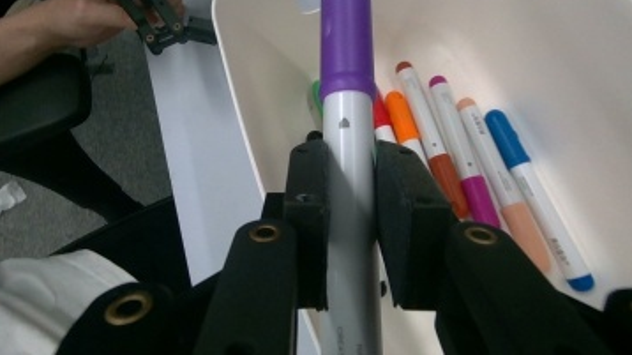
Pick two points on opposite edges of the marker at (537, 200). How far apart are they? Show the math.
True size ≈ 13.3 cm
Opposite edges: (490, 111), (586, 291)
Apparent size = √((586 - 490)² + (291 - 111)²) = 204 px
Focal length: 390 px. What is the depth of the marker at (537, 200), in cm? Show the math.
Depth = focal length · true size / apparent size = 390 · 13.3 / 204 = 25.4 cm
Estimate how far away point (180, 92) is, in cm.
37.1
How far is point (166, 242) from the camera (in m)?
0.444
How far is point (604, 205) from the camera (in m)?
0.234
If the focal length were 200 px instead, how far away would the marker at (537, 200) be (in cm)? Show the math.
Depth = focal length · true size / apparent size = 200 · 13.3 / 204 = 13.0 cm
